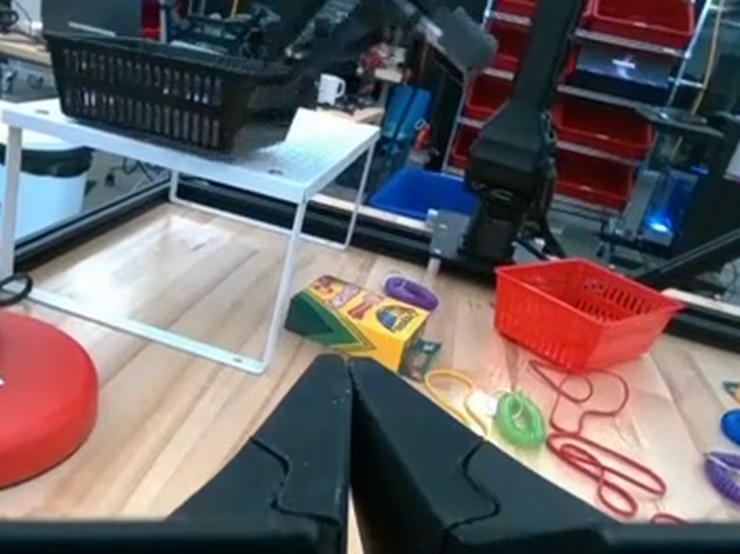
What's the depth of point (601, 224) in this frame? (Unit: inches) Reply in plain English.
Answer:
The camera is separated from point (601, 224) by 154 inches.
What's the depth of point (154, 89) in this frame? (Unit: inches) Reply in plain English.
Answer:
The camera is separated from point (154, 89) by 16 inches.
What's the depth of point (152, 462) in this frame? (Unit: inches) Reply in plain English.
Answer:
The camera is separated from point (152, 462) by 14 inches.
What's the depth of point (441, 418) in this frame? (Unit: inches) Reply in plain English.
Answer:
The camera is separated from point (441, 418) by 3 inches.
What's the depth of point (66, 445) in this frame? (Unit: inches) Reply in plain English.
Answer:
The camera is separated from point (66, 445) by 13 inches.
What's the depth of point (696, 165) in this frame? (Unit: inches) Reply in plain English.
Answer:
The camera is separated from point (696, 165) by 151 inches.
